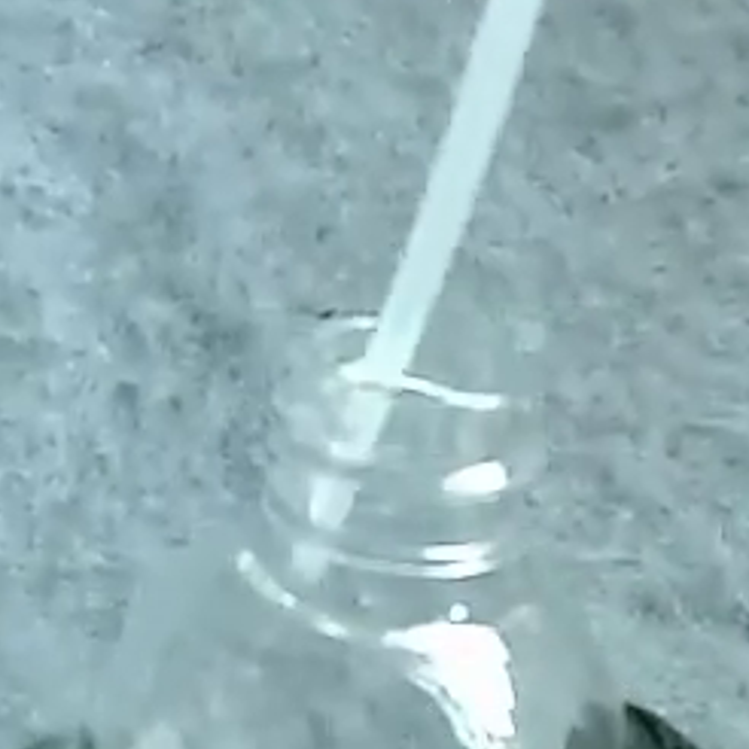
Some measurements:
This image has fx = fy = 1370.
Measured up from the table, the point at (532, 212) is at 0 inches.
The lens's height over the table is 7 inches.
